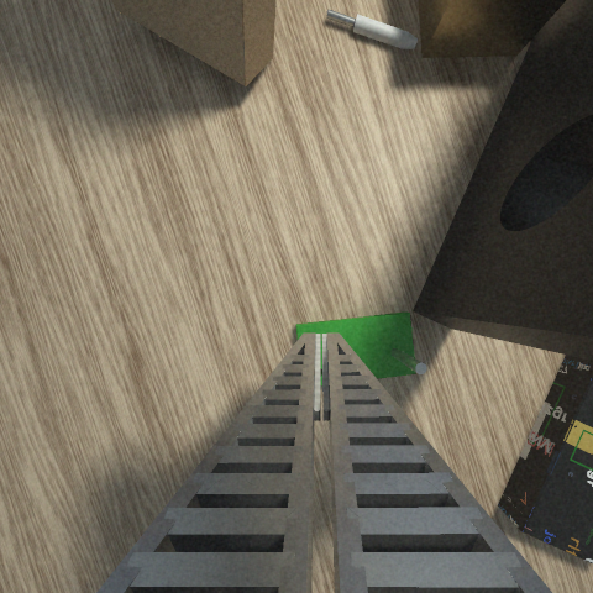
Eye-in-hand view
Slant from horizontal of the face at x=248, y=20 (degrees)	90
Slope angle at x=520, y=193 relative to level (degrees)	12
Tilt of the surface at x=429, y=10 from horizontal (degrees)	90
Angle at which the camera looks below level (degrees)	89
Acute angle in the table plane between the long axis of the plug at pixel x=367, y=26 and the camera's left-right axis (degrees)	16
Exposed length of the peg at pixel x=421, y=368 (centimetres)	3.6
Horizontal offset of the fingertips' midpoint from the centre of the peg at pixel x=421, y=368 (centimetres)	5.2
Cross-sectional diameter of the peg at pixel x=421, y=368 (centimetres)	0.6
